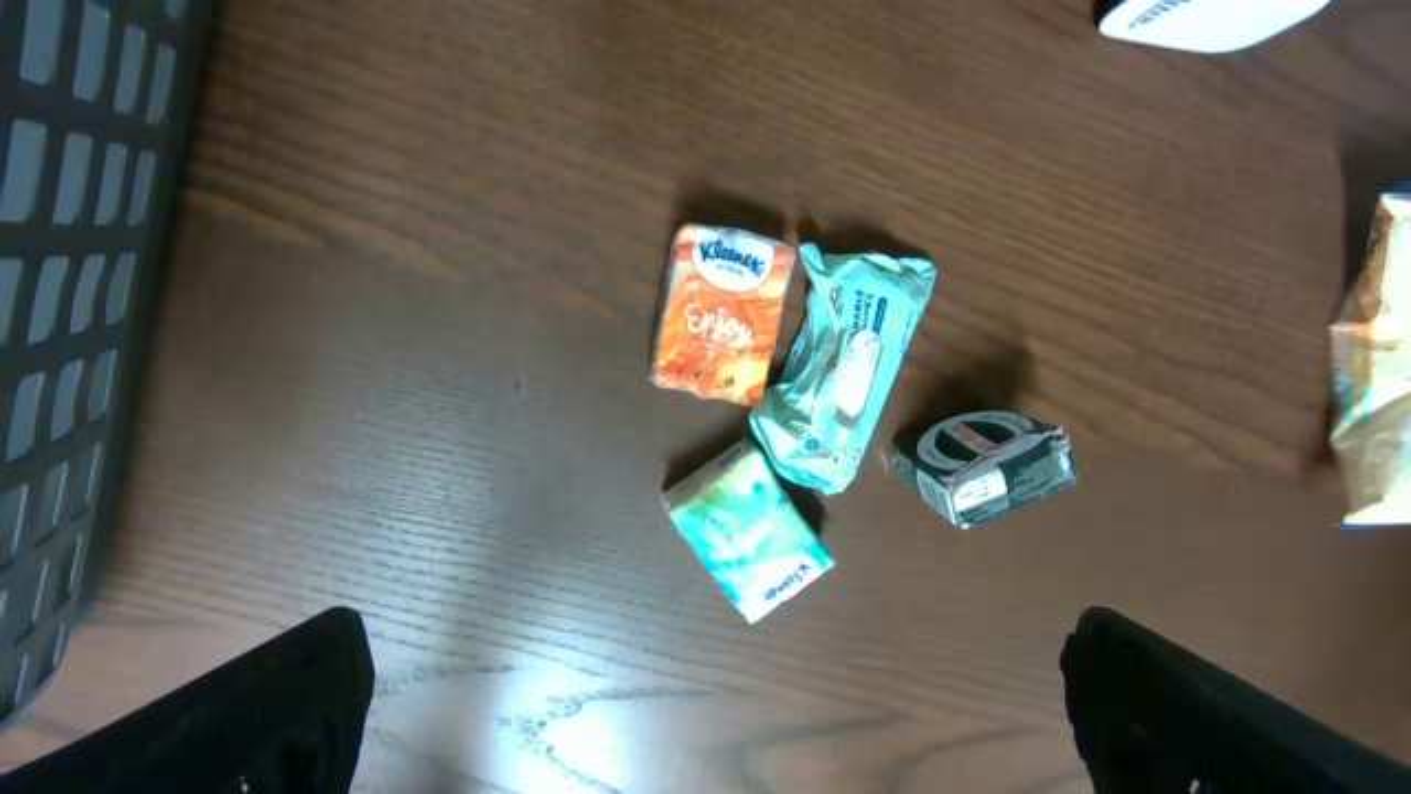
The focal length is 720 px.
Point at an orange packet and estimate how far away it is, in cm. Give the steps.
Position in the image: (733, 265)
Endpoints: (701, 395), (738, 229)
Span in the image = √((738 − 701)² + (395 − 229)²) = 170 px
True span ≈ 7.5 cm
Depth = focal length × true span ÷ span in the image = 720 × 7.5 ÷ 170 = 31.8 cm
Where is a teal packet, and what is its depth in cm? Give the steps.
Position in the image: (816, 415)
Endpoints: (802, 484), (871, 254)
Span in the image = √((871 − 802)² + (484 − 254)²) = 240 px
True span ≈ 11.1 cm
Depth = focal length × true span ÷ span in the image = 720 × 11.1 ÷ 240 = 33.3 cm
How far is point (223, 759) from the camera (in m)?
0.073
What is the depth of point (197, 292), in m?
0.302
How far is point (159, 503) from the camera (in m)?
0.314
